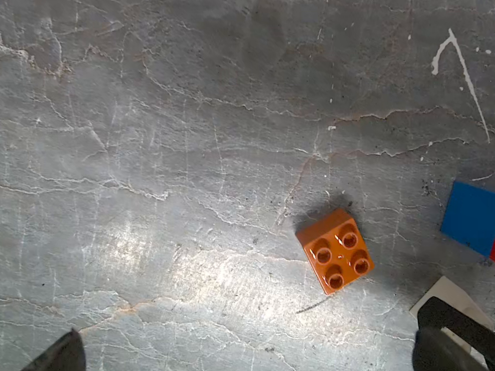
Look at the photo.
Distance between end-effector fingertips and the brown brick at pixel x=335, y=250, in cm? 10.0
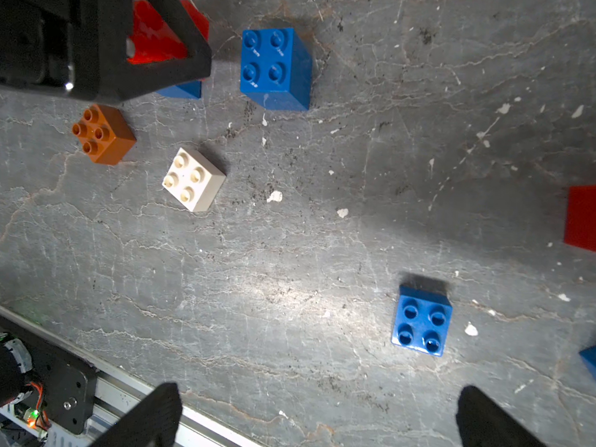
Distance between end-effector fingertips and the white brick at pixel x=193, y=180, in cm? 16.7
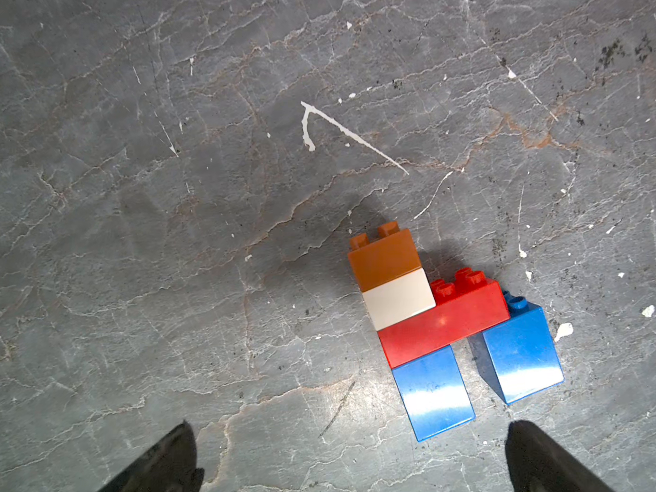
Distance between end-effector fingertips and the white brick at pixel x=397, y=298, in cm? 7.0
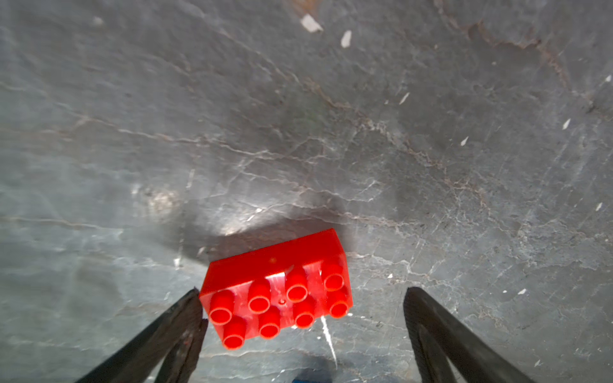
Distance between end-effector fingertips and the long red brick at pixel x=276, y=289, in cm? 1.5
